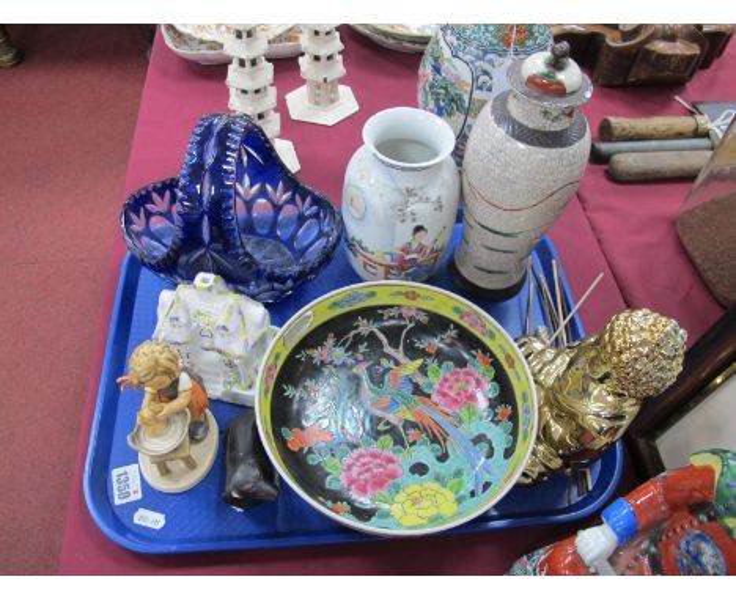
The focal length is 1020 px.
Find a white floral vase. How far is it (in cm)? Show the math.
Pixel: (521, 169)
Edges: (477, 294), (565, 43)
Apparent size = √((565 - 477)² + (294 - 43)²) = 266 px
Real size ≈ 23.6 cm
Distance from the camera = focal length × real size / apparent size = 1020 × 23.6 / 266 = 90.5 cm
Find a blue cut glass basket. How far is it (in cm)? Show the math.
Pixel: (233, 216)
Edges: (132, 194), (338, 238)
Apparent size = √((338 - 132)² + (238 - 194)²) = 211 px
Real size ≈ 20.6 cm
Distance from the camera = focal length × real size / apparent size = 1020 × 20.6 / 211 = 99.6 cm
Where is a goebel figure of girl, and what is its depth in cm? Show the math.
Pixel: (170, 419)
Edges: (153, 340), (186, 490)
Apparent size = √((186 - 153)² + (490 - 340)²) = 154 px
Real size ≈ 12.8 cm
Distance from the camera = focal length × real size / apparent size = 1020 × 12.8 / 154 = 84.8 cm
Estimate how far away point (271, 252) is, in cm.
106.7
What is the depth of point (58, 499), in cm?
129.9
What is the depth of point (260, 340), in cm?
92.4
